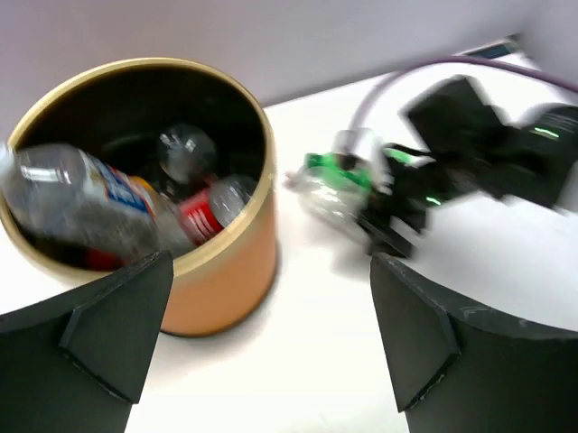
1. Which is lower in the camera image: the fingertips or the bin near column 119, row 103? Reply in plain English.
The fingertips are lower in the camera image.
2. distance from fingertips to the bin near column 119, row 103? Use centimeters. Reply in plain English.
Approximately 30.1 centimetres.
